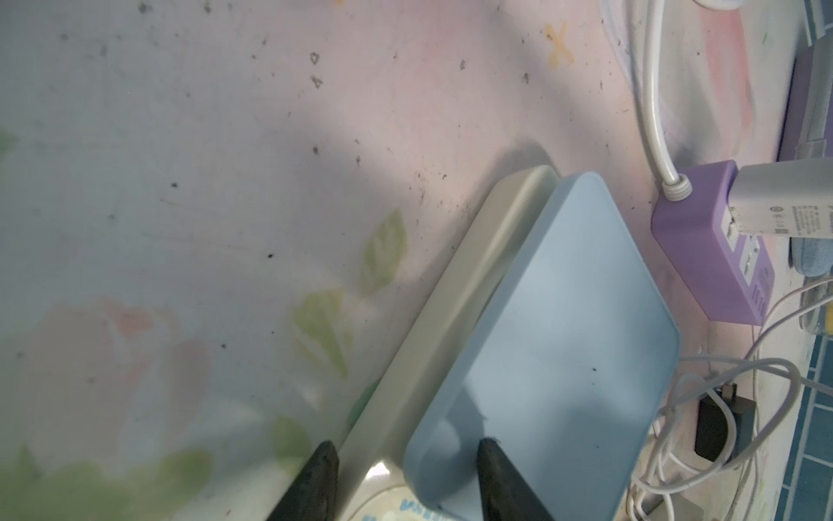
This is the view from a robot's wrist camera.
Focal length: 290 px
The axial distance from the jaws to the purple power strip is 11.8 centimetres.
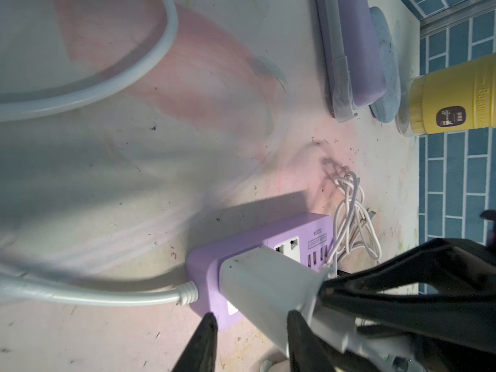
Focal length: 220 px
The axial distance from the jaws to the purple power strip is 10.8 centimetres.
